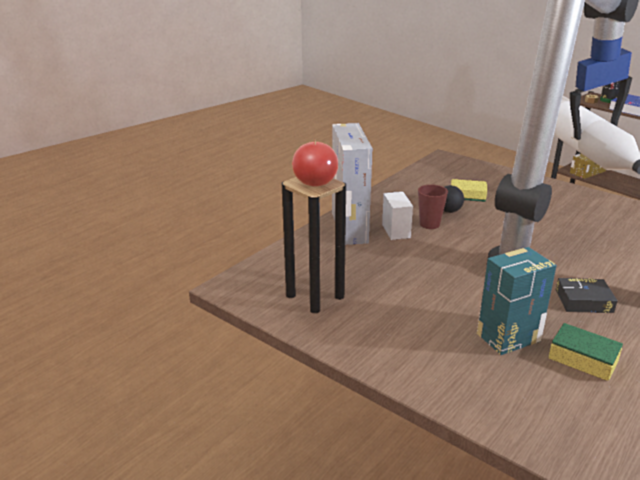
Q: closest to cam between the box near (515, 299) and the bottle near (598, 140)? Answer in a sentence.
A: In this photo, of the box near (515, 299) and the bottle near (598, 140), the one closer to the camera is the box.
Q: What is the distance between the camera and the surface at (610, 296)? Use m. Answer in a sentence.
A: As far as I can tell, the surface at (610, 296) is 1.16m from the camera.
Q: Which of these is closer to the viewer: the surface at (536, 311) or the cup near (431, 205)? Answer in a sentence.
A: Comparing the surface at (536, 311) with the cup near (431, 205), the nearer to the camera is the surface at (536, 311).
Q: Which one is less deep in the scene, the surface at (634, 74) or the sponge near (585, 351)? Answer in a sentence.
A: In the depth comparison of the surface at (634, 74) and the sponge near (585, 351), the closer one is the sponge near (585, 351).
